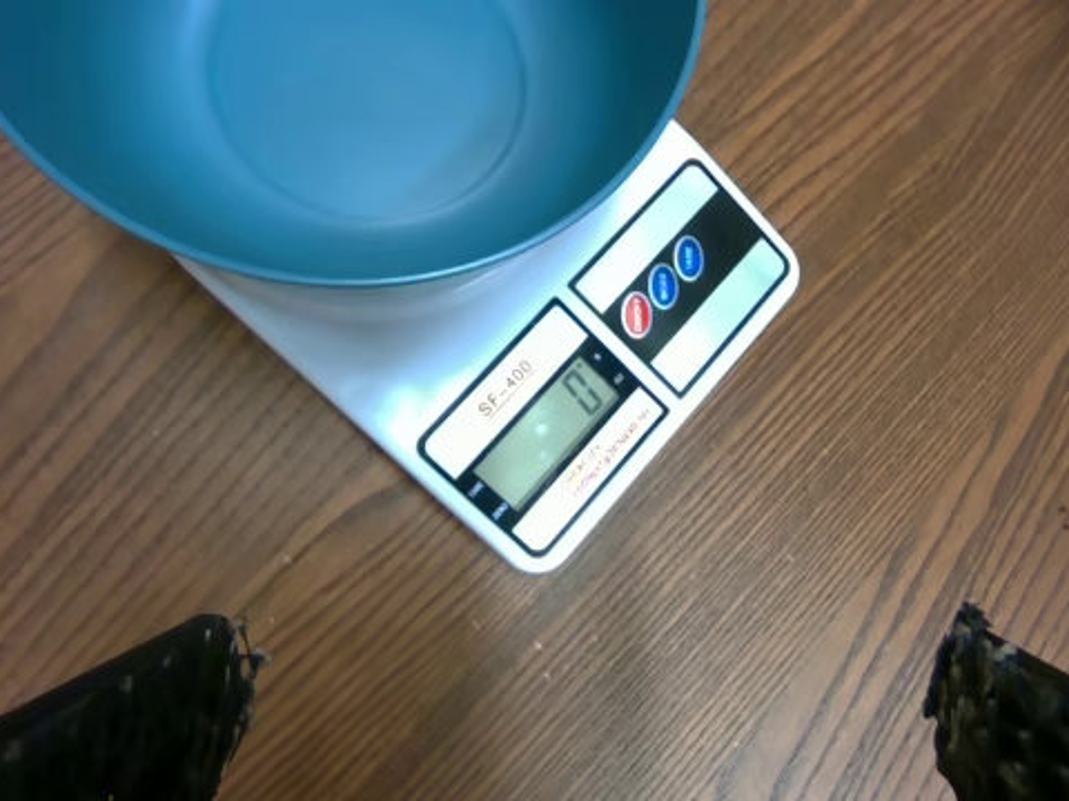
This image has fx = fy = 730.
Query: right or left: where does the white scale at pixel (522,370) have to go to get to the blue bowl at pixel (335,143)?
Result: Left.
Query: Look at the blue bowl at pixel (335,143): is the display to its left or its right in the photo?
Result: Right.
Query: Is a gripper opening of 40mm wide enough to fit around the display? Reply YES or NO.
Result: YES.
